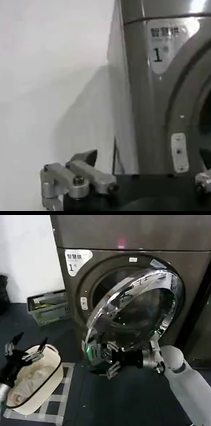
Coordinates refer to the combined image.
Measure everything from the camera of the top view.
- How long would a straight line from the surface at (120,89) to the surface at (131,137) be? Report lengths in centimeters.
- roughly 16 centimeters
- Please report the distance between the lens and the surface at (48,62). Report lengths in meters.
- roughly 1.29 meters
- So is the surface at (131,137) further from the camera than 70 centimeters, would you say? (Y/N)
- N
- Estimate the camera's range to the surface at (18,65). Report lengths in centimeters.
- roughly 127 centimeters
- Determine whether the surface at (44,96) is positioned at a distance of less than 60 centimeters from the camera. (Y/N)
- N
